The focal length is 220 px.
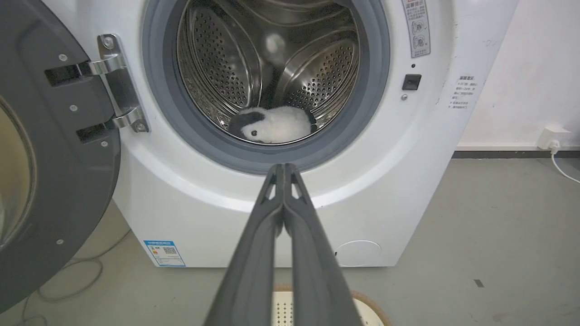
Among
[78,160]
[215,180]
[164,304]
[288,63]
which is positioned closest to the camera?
[78,160]

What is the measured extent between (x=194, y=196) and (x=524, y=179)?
1.222 m

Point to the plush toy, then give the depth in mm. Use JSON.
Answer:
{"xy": [274, 124], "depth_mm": 522}

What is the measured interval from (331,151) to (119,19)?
1.141 feet

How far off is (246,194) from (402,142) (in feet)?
0.969

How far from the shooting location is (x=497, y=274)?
0.549 meters

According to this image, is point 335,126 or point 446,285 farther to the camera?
point 446,285

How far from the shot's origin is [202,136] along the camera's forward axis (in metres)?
0.374

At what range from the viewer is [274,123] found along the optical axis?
1.717 ft

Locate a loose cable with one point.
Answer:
(100, 269)

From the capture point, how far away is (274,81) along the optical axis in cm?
68.9

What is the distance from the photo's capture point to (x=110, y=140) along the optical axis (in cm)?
29.8

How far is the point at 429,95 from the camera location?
314mm

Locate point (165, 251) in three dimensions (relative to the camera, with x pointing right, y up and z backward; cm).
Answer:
(-28.2, -21.9, -51.3)

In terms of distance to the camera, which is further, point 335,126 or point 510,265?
point 510,265

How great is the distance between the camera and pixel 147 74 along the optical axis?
30.7 centimetres

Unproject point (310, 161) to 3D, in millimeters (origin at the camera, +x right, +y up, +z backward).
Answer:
(41, -8, -388)

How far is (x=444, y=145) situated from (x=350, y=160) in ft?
0.483

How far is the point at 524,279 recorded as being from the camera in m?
0.533
